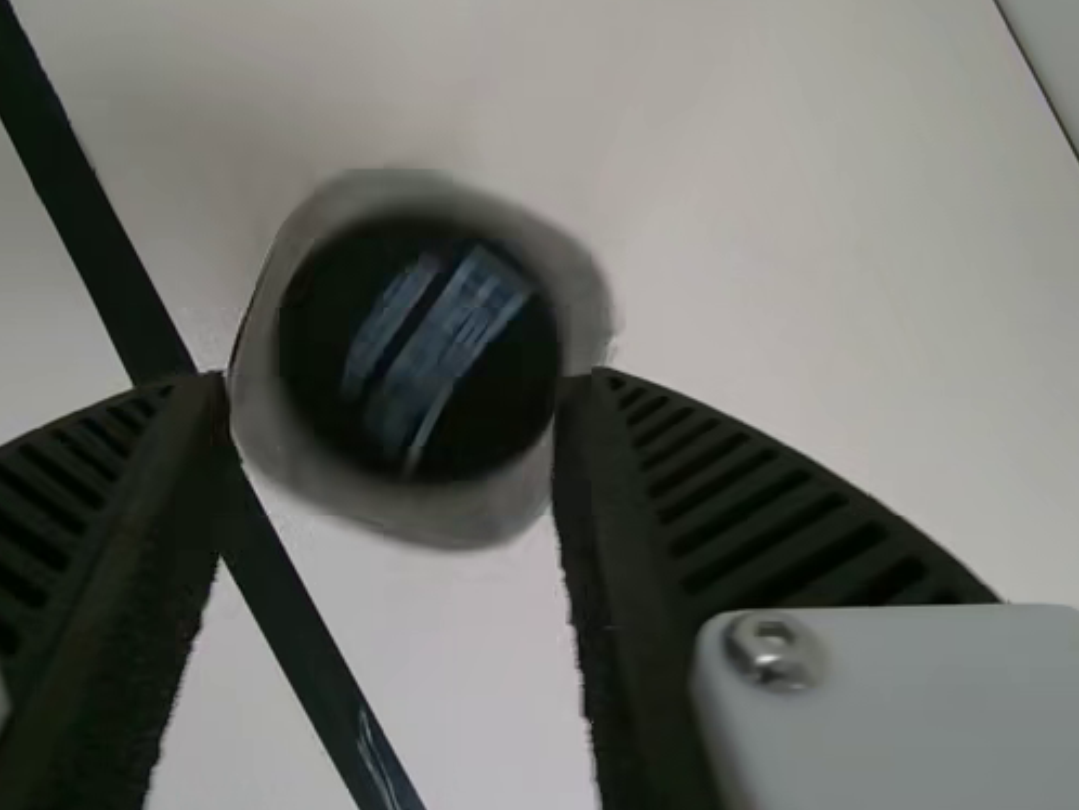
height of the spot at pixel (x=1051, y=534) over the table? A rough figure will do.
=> It's 0 mm up.
